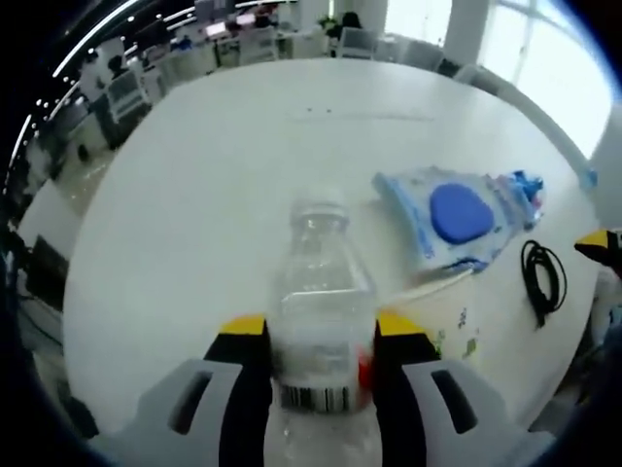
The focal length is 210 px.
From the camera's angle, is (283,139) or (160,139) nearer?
(283,139)

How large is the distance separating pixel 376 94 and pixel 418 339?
0.49 m

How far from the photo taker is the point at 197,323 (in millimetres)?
140

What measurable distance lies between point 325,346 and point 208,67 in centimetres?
355.0

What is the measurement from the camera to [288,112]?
325mm

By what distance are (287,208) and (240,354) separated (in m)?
0.15

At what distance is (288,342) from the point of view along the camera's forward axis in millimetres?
77

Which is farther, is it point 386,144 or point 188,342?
point 386,144

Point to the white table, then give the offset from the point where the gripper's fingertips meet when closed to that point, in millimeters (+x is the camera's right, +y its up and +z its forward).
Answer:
(194, 195), offset (-149, 91, 92)

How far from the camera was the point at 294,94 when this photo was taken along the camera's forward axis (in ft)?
1.24

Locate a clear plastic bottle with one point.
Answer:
(317, 292)

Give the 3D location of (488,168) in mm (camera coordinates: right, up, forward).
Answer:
(310, 110, 271)

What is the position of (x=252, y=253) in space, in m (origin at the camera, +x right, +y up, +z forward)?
(-0.061, -0.022, 0.178)

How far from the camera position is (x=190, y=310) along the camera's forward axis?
145 millimetres

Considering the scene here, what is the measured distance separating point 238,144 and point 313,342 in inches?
11.21

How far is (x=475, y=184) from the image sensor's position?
0.23 meters

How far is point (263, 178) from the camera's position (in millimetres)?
230

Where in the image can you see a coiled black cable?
(541, 277)

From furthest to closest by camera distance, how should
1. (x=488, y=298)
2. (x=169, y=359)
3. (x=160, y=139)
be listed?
1. (x=160, y=139)
2. (x=488, y=298)
3. (x=169, y=359)

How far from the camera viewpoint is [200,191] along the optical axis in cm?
22.0
